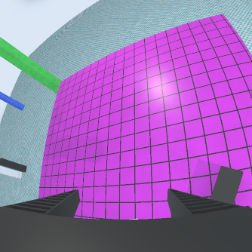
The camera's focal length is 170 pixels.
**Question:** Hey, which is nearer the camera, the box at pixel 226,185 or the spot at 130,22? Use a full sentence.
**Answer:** In the comparison between the box at pixel 226,185 and the spot at 130,22, the closer to the camera is the box at pixel 226,185.

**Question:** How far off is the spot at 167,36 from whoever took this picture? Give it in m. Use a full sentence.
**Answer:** The range from the camera to the spot at 167,36 is 0.550 m.

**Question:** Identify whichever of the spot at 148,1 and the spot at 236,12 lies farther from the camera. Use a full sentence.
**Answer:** Between the spot at 236,12 and the spot at 148,1, the one that lies farther from the camera is the spot at 148,1.

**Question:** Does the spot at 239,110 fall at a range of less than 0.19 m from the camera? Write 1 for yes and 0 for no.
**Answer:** 0

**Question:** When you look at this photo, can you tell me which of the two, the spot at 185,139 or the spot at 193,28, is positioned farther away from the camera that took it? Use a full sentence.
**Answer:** Comparing the spot at 193,28 and the spot at 185,139, the more distant object is the spot at 193,28.

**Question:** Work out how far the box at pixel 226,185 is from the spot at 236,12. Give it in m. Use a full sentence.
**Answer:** The direct distance between the box at pixel 226,185 and the spot at 236,12 works out to 1.827 m.

